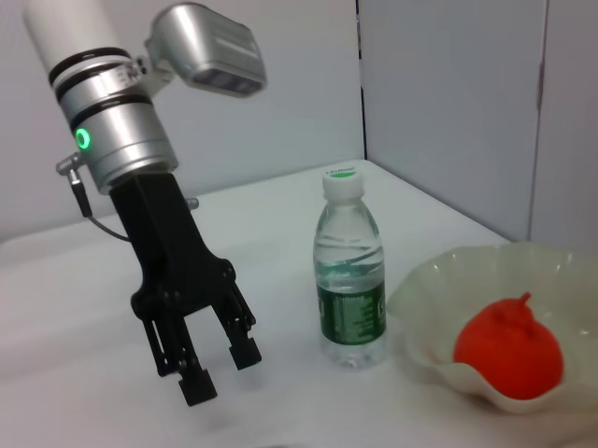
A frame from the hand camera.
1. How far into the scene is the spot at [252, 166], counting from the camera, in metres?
Around 0.946 metres.
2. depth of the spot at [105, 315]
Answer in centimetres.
Roughly 62.0 centimetres from the viewpoint.
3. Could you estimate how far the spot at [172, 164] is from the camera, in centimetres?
Approximately 39.8 centimetres.
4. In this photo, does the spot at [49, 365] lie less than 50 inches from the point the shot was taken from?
yes
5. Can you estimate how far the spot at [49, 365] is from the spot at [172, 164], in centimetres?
I'd say 28.0 centimetres.
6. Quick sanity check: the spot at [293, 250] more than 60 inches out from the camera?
no
